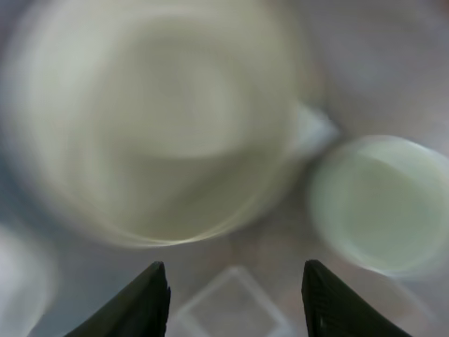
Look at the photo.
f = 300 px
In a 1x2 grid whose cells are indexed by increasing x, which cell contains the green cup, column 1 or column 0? column 1
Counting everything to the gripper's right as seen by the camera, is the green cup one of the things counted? yes
